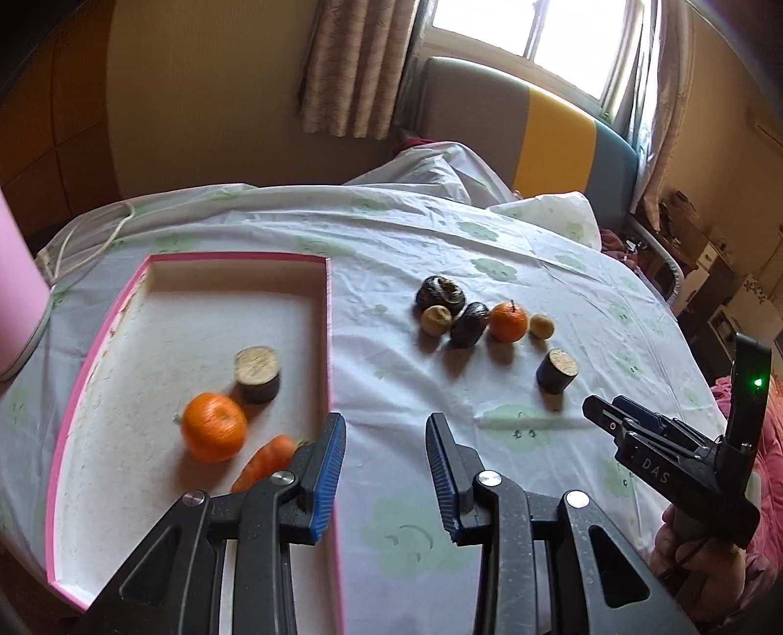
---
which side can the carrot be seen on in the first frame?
Left
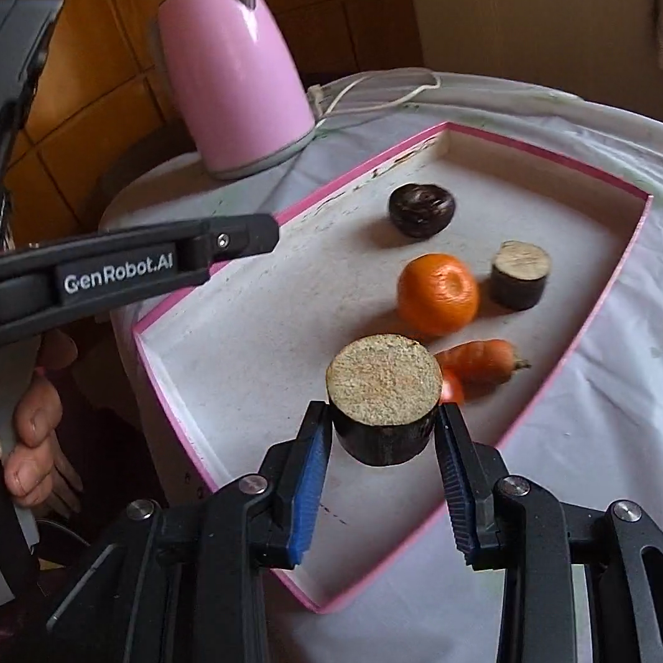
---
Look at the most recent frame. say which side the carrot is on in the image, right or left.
Right
